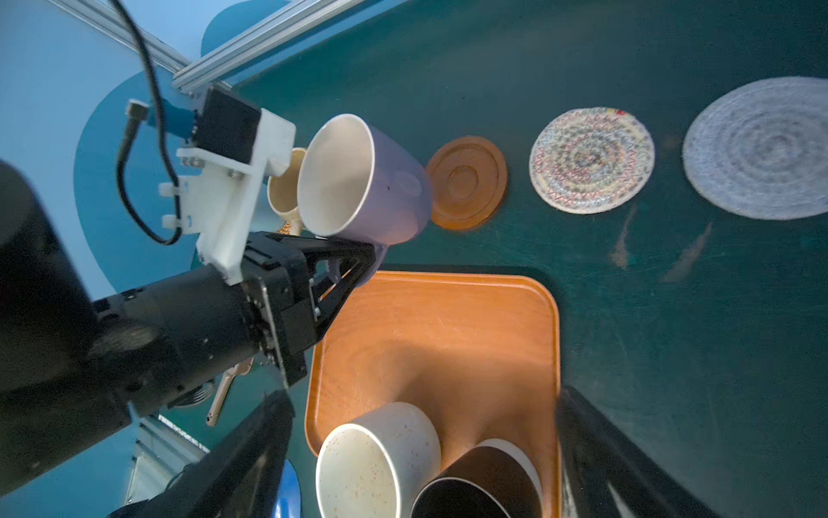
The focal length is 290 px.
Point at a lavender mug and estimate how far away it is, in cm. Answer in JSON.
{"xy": [337, 198], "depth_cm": 24.4}
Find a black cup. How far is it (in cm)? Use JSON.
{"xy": [484, 486], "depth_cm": 19.1}
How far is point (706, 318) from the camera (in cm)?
22.9
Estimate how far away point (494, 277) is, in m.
0.304
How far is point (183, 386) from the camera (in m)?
0.139
